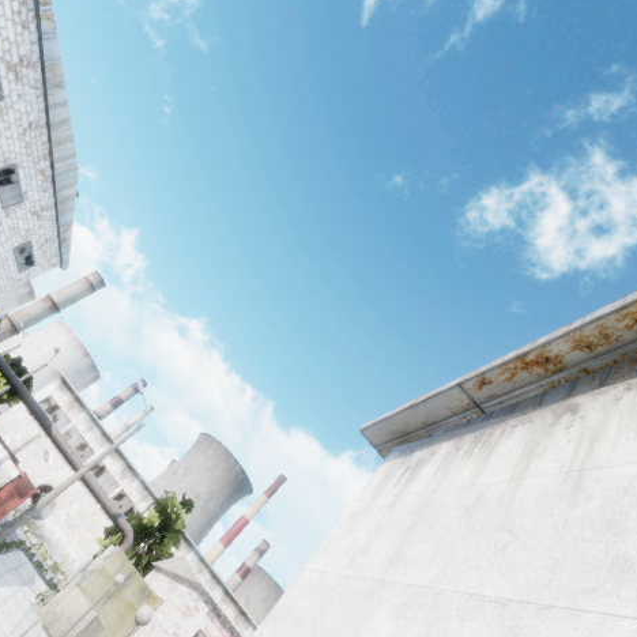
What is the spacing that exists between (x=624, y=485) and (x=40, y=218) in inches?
1053

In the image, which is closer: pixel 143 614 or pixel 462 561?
pixel 462 561

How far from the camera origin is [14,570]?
22.3 metres

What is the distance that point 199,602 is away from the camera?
14.5 metres

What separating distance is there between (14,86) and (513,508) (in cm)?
2043

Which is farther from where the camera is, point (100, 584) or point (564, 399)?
point (100, 584)

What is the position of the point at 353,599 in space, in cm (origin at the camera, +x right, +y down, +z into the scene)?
(37, 324, 535)

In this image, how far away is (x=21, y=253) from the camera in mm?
26797

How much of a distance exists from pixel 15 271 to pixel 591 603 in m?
29.9

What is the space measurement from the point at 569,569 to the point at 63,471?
48879 mm

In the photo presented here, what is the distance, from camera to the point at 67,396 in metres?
44.7

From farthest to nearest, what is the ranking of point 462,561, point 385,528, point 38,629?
point 38,629 > point 385,528 > point 462,561

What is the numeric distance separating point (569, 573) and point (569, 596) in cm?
20

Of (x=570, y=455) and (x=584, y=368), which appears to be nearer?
(x=570, y=455)

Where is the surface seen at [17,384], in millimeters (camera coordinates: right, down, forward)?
(-19216, 4098, 26608)

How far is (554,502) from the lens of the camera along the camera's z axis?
4288 mm

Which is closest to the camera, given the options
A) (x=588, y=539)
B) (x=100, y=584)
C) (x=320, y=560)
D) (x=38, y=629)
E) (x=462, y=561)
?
(x=588, y=539)

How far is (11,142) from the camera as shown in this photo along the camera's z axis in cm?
1726

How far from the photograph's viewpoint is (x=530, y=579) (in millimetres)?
3774

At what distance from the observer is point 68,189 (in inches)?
862

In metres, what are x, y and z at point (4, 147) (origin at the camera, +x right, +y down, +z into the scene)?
(-13.49, -7.36, 17.24)

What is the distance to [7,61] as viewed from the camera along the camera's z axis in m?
14.4

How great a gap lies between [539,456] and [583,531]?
1296 millimetres
